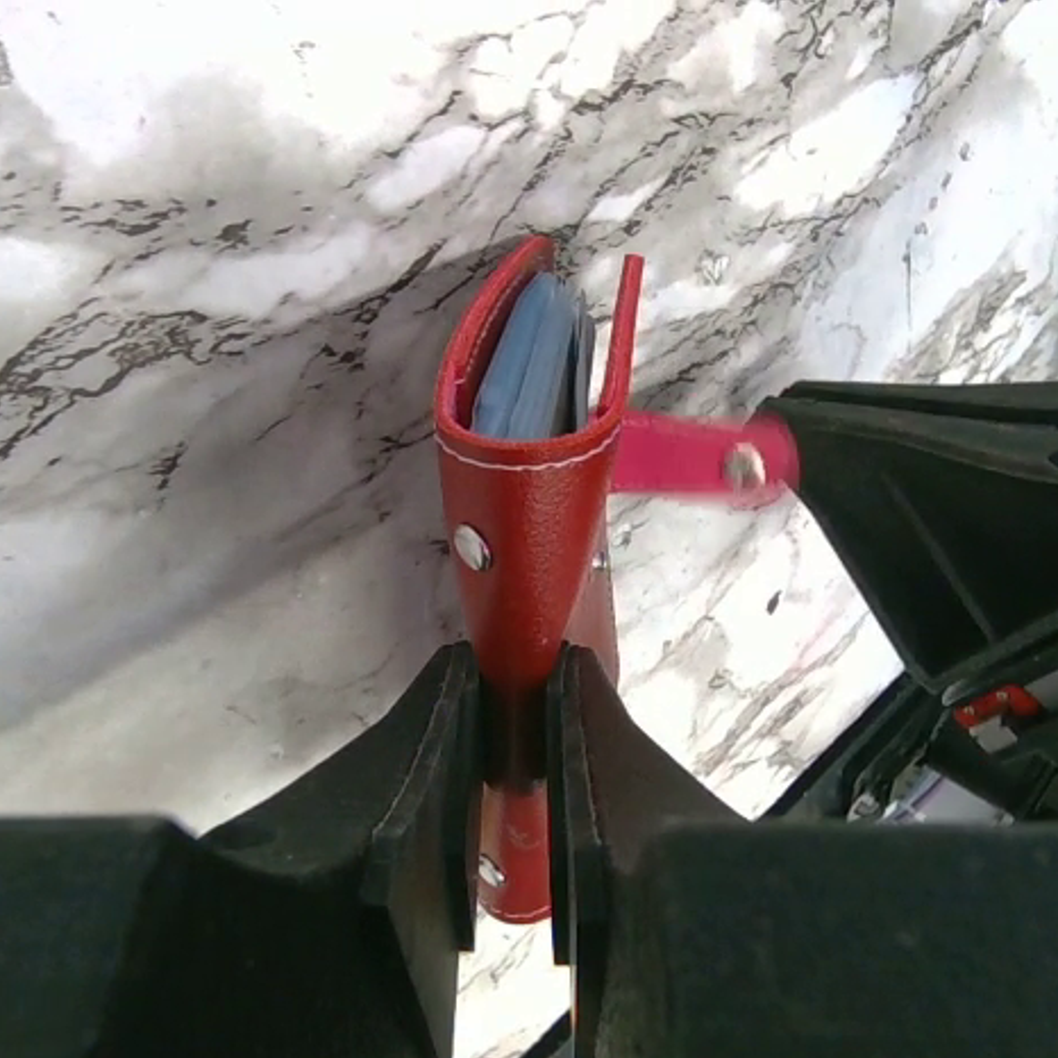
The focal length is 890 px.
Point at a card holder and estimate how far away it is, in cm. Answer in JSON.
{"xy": [523, 498], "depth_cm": 10.8}
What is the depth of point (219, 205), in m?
0.12
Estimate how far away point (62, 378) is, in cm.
11.9
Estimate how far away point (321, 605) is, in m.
0.17
